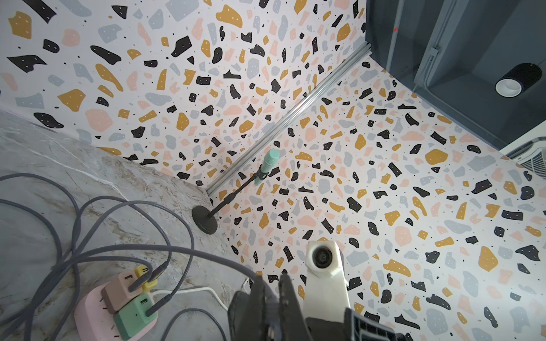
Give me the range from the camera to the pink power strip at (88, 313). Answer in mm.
268 millimetres
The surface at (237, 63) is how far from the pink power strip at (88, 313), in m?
0.63 metres
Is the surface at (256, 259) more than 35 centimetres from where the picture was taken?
yep
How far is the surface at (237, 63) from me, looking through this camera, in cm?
60 centimetres
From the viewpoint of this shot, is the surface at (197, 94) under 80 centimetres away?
yep
